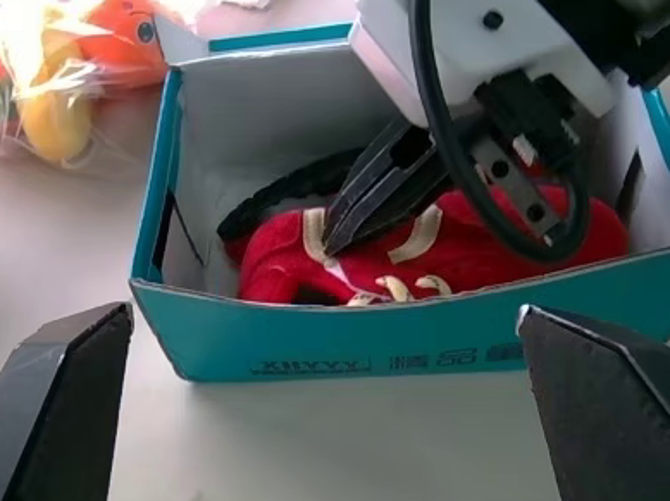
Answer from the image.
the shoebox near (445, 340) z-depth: 26.3 cm
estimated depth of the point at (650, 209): 27.2 cm
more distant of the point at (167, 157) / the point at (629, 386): the point at (167, 157)
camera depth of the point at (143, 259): 25.5 cm
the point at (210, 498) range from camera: 26.1 cm
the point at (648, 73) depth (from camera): 23.9 cm
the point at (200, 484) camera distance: 26.5 cm
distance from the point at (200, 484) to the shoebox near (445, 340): 11.3 cm
